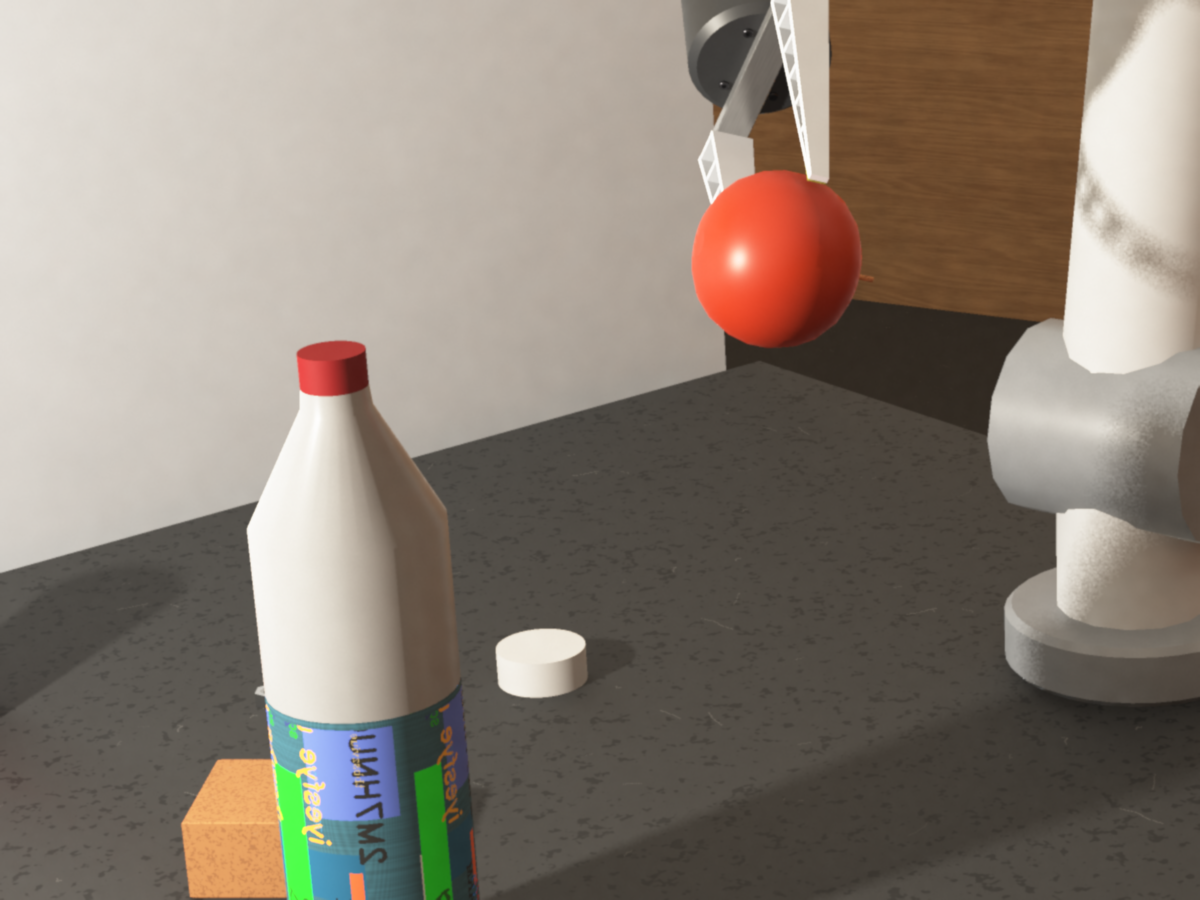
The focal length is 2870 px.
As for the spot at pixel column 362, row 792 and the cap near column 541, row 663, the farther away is the cap near column 541, row 663.
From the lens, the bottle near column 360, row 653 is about 124 cm away.
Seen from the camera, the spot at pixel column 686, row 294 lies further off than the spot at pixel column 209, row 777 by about 78 cm.
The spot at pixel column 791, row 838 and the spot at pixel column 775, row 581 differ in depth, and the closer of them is the spot at pixel column 791, row 838.
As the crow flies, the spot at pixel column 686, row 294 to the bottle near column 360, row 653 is 105 cm.
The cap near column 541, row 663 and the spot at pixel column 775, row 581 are 21 cm apart.
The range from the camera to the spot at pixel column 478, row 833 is 149 cm.
